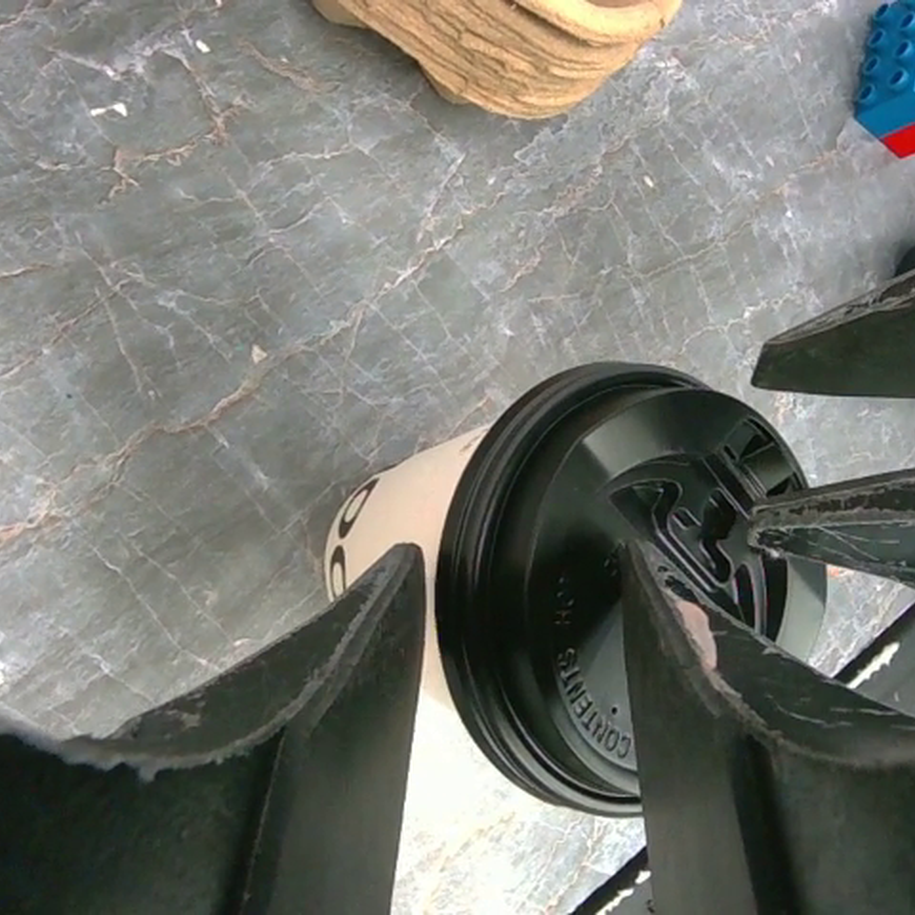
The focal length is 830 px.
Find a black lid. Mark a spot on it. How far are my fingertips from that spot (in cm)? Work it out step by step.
Where the fingertips would meet: pixel (520, 563), depth: about 14.9 cm
Black lid: pixel (628, 456), depth: about 15.4 cm
Forward = object depth - fingertip depth = 15.4 - 14.9 = 0.5 cm
Right of the fingertips: about 2.0 cm
Down from the fingertips: about -1.9 cm
Total distance = sqrt(forward^2 + right^2 + down^2) = sqrt(0.5^2 + 2.0^2 + (-1.9)^2) = 2.8 cm
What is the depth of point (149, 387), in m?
0.223
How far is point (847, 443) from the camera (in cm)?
37.4
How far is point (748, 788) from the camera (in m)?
0.062
